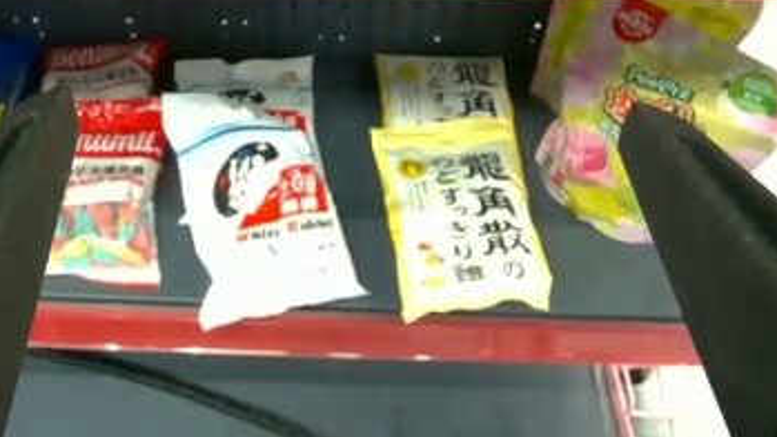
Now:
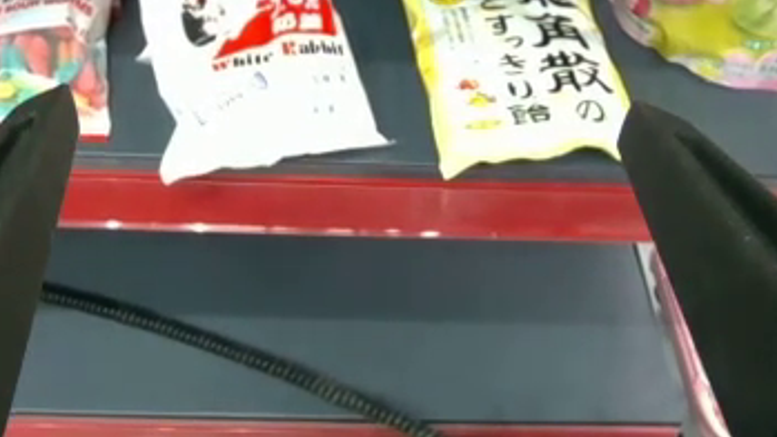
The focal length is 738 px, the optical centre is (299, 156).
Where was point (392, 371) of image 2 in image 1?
[374, 431]
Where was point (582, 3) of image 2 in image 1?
[514, 173]
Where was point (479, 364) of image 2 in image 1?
[446, 425]
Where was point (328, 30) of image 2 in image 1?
[322, 208]
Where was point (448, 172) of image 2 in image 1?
[408, 319]
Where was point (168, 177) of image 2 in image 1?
[205, 324]
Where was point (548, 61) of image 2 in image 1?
[485, 227]
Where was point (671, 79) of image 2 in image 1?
[579, 234]
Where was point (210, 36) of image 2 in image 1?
[234, 210]
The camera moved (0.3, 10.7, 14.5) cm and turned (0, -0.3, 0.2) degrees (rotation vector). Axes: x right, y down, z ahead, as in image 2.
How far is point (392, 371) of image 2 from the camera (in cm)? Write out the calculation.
Match in image 1: (374, 431)
Lens distortion: small
Without the rotation = (374, 431) rotated by (0, 0.3, -0.2) degrees = (379, 431)
Shift in y = 431 - 371 = 60 px
Pixels from centre = 431 - 156 = 275 px
Depth = (focal length * move down - pixels from centre * move ahead) / shift = (738 * 10.7 - 275 * 14.5) / 60 = (7896.6 - 3987.5) / 60 = 3909.1 / 60 = 65.2 cm
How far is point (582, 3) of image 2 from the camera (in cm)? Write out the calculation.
Match in image 1: (514, 173)
Lens distortion: small
Without the rotation = (514, 173) rotated by (0, 0.3, -0.2) degrees = (518, 172)
Shift in y = 172 - 3 = 169 px
Pixels from centre = 172 - 156 = 16 px
Depth = (focal length * move down - pixels from centre * move ahead) / shift = (738 * 10.7 - 16 * 14.5) / 169 = (7896.6 - 232) / 169 = 7664.6 / 169 = 45.4 cm
